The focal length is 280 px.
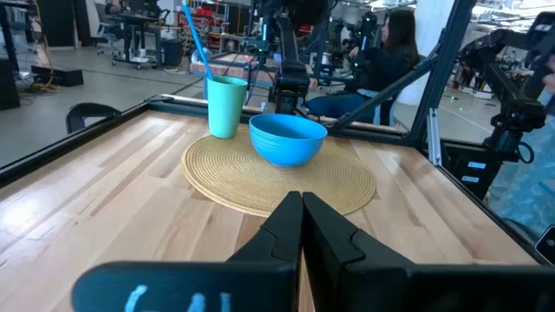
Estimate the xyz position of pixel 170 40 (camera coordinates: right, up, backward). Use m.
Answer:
(-1.746, 1.892, -4.461)

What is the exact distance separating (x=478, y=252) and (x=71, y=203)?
1.816 ft

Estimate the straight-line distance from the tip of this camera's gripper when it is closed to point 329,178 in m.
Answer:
0.430

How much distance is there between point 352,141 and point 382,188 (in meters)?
0.248

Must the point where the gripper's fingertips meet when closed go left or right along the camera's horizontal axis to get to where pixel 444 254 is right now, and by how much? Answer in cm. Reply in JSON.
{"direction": "right", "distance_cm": 21.0}

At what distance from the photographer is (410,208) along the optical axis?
470mm

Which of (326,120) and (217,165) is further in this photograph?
(326,120)

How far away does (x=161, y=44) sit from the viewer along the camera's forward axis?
4491 mm

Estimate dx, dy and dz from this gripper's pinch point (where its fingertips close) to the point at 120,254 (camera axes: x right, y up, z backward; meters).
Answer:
(-0.183, -0.085, -0.191)

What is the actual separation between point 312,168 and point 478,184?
514 millimetres

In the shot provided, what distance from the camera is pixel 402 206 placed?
1.549 feet

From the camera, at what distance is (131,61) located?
4571 millimetres

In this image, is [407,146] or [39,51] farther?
[39,51]

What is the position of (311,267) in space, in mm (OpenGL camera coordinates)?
(10, -34, -87)

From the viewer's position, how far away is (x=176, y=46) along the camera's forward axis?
453.3 cm

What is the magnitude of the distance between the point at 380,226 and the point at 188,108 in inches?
23.31

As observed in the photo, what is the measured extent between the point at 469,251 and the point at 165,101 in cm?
78.1

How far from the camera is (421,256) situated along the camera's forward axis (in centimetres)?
36.2

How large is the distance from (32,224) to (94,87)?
4383mm

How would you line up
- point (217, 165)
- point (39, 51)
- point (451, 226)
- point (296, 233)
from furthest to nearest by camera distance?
point (39, 51) → point (217, 165) → point (451, 226) → point (296, 233)

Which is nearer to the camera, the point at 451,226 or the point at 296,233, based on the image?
the point at 296,233

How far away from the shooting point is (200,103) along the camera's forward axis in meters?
0.832

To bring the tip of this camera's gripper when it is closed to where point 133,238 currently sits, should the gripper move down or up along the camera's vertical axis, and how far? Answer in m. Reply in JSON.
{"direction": "down", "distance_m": 0.074}

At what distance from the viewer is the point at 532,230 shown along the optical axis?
49.2 centimetres

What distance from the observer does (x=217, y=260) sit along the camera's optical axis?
311 millimetres

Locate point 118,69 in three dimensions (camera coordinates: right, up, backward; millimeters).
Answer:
(-2633, 1452, -4549)

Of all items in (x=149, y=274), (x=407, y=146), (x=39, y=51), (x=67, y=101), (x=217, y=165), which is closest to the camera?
(x=149, y=274)
